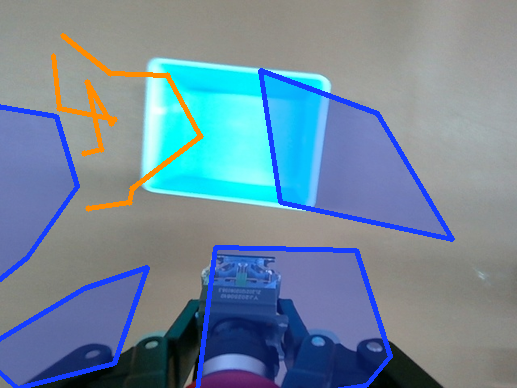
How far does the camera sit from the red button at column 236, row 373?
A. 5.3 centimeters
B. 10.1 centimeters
B
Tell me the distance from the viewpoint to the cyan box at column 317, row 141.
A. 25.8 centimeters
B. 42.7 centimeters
A
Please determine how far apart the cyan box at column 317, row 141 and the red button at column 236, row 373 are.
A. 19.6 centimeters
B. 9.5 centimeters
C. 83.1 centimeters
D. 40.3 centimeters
A
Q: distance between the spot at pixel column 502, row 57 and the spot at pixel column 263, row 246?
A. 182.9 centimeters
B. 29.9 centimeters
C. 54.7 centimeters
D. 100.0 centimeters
B
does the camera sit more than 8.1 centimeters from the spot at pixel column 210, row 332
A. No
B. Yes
B
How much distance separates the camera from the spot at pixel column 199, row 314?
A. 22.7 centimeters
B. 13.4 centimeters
B
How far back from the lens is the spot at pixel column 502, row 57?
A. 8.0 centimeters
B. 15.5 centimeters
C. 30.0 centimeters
C
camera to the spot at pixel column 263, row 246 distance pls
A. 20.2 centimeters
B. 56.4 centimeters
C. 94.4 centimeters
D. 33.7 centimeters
D
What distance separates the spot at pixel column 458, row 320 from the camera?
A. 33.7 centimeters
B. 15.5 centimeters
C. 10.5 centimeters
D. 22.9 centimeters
A
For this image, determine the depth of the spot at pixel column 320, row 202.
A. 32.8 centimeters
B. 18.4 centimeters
A
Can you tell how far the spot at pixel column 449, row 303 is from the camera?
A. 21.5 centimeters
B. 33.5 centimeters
B
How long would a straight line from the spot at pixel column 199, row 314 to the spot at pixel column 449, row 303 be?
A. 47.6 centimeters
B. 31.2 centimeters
B
